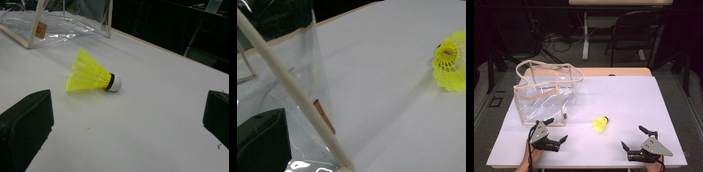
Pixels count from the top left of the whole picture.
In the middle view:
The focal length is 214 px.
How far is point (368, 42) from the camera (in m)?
0.360
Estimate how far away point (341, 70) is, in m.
0.293
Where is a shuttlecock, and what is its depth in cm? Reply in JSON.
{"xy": [463, 59], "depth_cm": 23.9}
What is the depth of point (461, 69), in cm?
24.1
